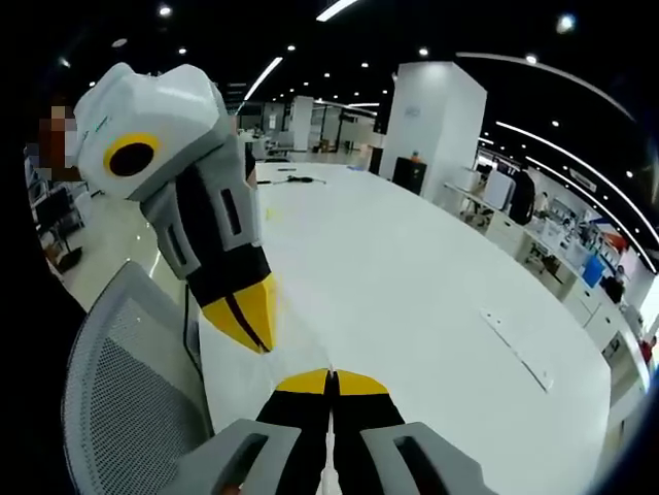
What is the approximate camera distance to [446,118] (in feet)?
6.404

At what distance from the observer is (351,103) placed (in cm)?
495.5

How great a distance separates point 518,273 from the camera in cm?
65.2

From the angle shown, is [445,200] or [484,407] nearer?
[484,407]

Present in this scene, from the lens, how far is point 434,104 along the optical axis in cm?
198.0

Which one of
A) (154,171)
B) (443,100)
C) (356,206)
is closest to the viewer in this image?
(154,171)

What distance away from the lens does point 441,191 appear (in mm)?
2469

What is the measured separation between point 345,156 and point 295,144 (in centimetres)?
153.6

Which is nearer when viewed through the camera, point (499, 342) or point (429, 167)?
point (499, 342)

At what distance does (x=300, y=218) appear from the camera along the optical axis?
70.0 centimetres

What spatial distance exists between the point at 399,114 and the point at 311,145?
12.075 feet

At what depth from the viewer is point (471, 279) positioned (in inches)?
21.65

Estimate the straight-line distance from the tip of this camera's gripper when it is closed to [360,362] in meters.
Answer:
0.208

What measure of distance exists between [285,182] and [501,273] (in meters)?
1.056

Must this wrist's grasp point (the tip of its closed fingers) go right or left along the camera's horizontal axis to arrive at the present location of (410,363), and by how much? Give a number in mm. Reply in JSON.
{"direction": "right", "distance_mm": 120}

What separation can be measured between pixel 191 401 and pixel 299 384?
255 millimetres

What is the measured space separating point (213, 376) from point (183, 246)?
0.739 feet

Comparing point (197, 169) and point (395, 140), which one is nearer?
point (197, 169)

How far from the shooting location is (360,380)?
9.2 centimetres

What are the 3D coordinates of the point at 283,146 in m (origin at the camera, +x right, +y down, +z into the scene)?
(-1.257, -3.192, 5.221)

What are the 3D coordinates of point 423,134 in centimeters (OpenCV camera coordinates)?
(119.9, -166.7, 225.3)

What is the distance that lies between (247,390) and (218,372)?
0.051 m

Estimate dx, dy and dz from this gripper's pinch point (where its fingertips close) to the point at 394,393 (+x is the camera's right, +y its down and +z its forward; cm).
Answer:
(8.3, 13.2, 14.1)

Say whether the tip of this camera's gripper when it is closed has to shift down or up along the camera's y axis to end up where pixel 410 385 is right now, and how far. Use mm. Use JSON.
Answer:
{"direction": "down", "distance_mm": 128}

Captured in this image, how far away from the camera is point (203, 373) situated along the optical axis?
246 mm

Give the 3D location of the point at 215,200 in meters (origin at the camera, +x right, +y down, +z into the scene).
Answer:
(-0.065, -0.037, 0.109)

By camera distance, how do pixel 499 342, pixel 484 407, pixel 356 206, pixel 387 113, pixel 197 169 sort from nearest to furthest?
1. pixel 197 169
2. pixel 484 407
3. pixel 499 342
4. pixel 356 206
5. pixel 387 113
